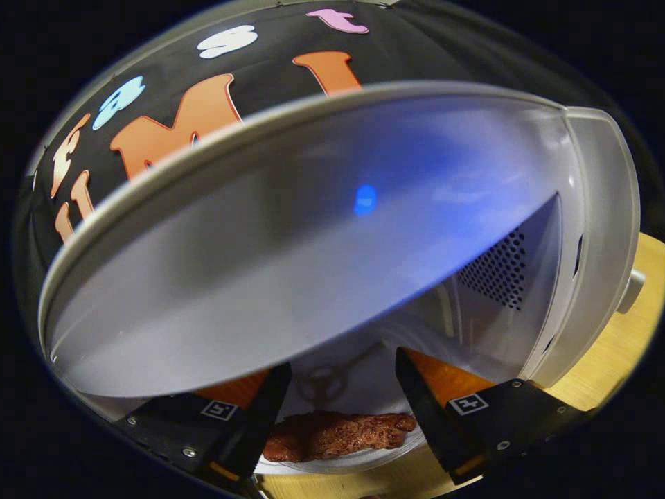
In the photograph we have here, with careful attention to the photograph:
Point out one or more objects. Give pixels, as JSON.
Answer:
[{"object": "turntable hub", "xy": [325, 382]}, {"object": "white plate", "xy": [336, 466]}]

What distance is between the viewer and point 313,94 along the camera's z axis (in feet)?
1.297

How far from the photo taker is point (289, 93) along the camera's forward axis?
37.9 cm

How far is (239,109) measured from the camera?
1.177 feet

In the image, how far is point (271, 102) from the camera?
14.80 inches
